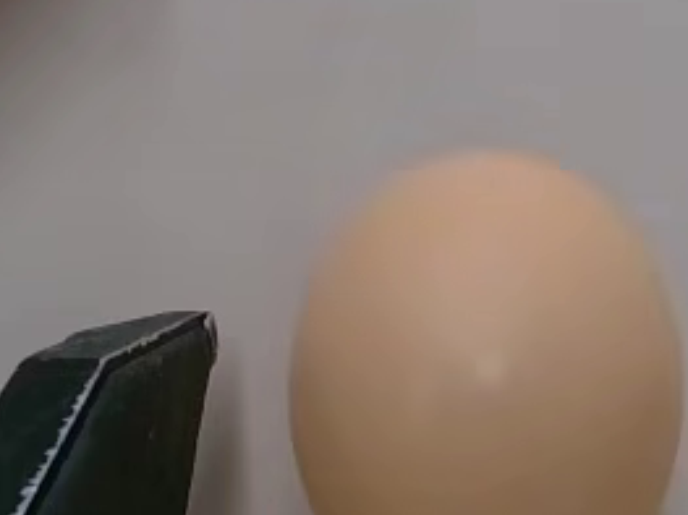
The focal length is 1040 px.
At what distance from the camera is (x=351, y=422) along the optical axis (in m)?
0.10

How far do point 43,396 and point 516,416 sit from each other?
0.134 ft

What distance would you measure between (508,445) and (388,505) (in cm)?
1.2

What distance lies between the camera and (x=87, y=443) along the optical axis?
70mm

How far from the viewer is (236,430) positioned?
0.12 metres

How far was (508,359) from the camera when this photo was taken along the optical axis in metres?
0.09

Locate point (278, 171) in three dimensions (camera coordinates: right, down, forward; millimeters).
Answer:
(-8, -11, 139)

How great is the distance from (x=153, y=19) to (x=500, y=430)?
84 millimetres

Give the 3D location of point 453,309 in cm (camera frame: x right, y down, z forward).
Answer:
(1.0, 0.5, 9.5)

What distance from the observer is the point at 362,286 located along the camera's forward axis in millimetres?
100

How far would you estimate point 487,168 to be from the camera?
0.356 ft

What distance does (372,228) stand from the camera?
10.6 cm

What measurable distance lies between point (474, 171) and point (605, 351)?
0.02 metres

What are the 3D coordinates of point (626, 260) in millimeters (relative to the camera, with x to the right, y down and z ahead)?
(29, 0, 104)

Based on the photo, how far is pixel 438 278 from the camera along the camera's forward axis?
0.10 meters

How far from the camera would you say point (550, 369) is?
9.3cm
